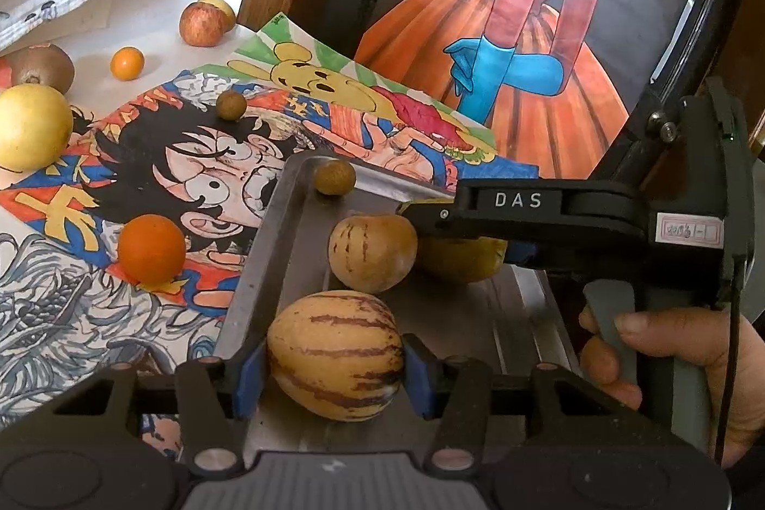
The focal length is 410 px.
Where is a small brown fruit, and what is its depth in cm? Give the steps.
Location: (334, 177)
Opposite edges: (313, 176), (356, 179)
Span in pixels = √((356 − 313)² + (179 − 176)²) = 43 px
True span ≈ 3.0 cm
Distance = focal length × true span / span in pixels = 410 × 3.0 / 43 = 28.6 cm
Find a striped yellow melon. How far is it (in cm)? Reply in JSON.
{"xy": [335, 354], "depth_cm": 12.4}
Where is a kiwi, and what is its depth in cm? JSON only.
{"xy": [43, 65], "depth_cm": 22.5}
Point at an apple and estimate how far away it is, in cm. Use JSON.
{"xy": [201, 24], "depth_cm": 42.4}
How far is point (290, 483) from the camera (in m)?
0.05
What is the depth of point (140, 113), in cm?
27.8
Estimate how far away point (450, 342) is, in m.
0.21
